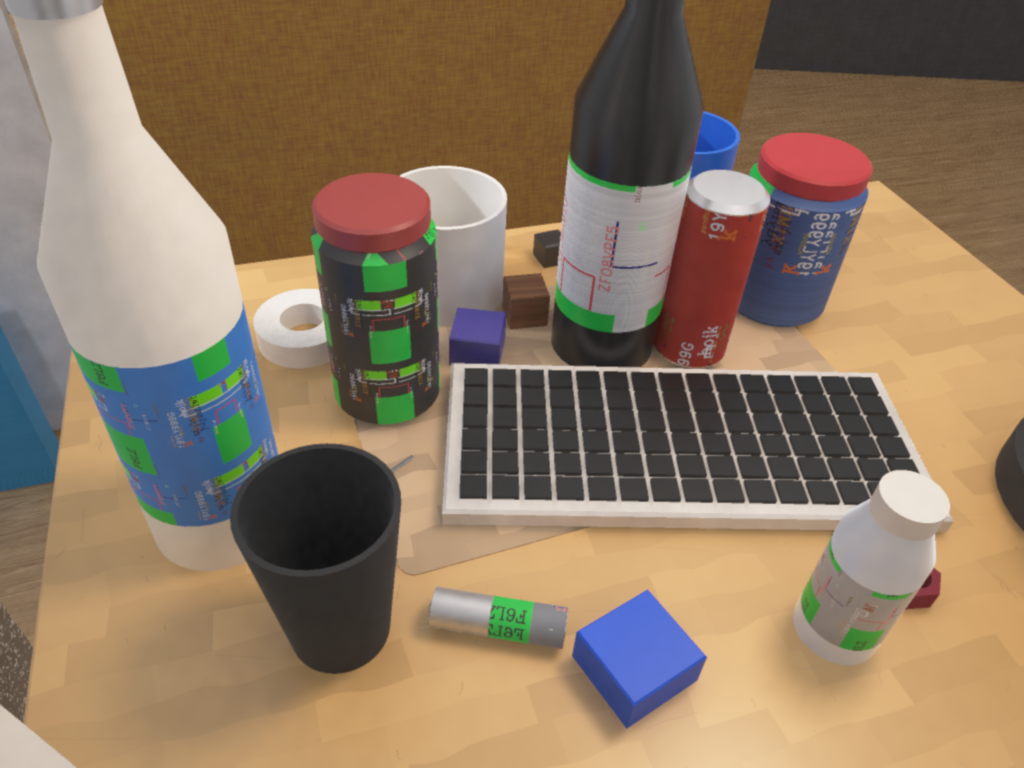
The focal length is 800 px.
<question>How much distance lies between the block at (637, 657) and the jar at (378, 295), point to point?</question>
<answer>0.23 metres</answer>
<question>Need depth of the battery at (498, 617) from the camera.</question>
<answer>0.41 metres</answer>
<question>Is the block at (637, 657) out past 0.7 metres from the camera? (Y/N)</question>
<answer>N</answer>
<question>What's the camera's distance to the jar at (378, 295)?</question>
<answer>0.45 metres</answer>
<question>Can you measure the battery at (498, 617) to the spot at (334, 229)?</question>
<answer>0.22 metres</answer>
